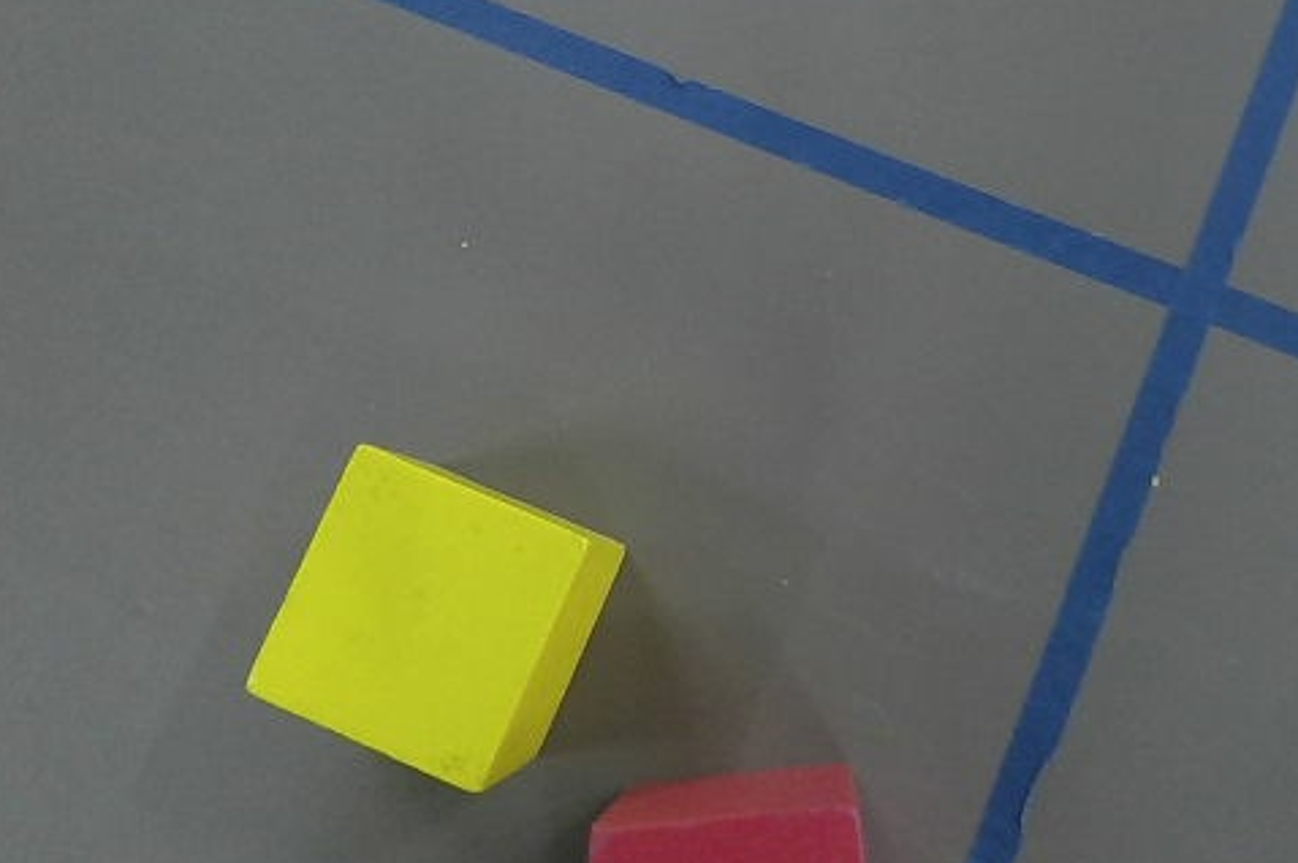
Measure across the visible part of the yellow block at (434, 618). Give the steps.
Real size ~ 4.8 cm
Endpoints: (377, 751), (490, 492)
Apparent size = sqrt((490 - 377)**2 + (751 - 492)**2) = 283 px
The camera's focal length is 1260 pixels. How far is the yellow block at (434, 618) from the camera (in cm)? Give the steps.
Depth = focal length * real size / apparent size = 1260 * 4.8 / 283 = 21.4 cm
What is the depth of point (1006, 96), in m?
0.288
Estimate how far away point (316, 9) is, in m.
0.300
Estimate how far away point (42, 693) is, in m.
0.274
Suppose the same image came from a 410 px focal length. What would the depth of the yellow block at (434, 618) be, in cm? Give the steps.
Depth = focal length * real size / apparent size = 410 * 4.8 / 283 = 7.0 cm
